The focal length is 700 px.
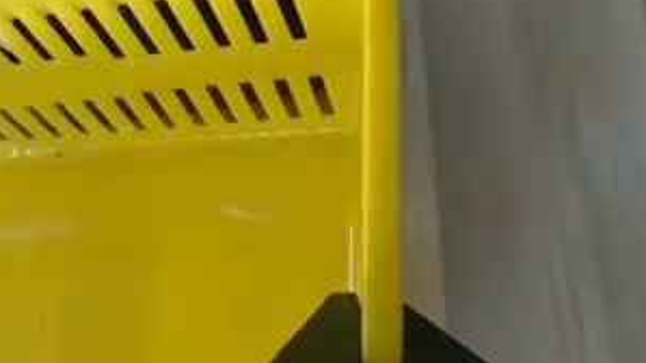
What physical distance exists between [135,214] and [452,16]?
14.9 cm

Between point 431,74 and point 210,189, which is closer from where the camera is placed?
point 210,189

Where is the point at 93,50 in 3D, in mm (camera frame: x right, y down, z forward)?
(-49, -28, 150)

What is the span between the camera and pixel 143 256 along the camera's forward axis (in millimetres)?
175

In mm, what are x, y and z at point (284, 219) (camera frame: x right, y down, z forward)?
(-10, 9, 170)

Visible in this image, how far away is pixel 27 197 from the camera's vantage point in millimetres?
185

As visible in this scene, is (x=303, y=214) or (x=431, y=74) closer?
(x=303, y=214)

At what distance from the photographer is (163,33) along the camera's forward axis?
0.144 metres

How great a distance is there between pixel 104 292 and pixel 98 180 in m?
0.030

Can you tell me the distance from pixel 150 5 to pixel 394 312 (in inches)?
3.29

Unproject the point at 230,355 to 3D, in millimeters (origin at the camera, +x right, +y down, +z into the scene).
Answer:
(-22, 41, 161)

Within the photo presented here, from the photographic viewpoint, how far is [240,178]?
17.6 centimetres

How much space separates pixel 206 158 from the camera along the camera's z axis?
0.179 metres

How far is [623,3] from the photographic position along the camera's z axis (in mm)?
250

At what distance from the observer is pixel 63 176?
0.185 m

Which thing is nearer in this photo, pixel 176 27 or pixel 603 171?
pixel 176 27

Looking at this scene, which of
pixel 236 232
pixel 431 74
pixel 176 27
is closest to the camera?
pixel 176 27

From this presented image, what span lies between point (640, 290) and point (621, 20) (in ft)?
0.312

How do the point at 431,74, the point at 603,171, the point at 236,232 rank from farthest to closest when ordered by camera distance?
the point at 431,74 → the point at 603,171 → the point at 236,232

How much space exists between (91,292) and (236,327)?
0.131 ft

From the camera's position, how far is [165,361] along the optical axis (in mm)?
164

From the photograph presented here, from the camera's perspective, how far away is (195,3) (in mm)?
139

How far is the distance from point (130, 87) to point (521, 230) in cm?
13.9
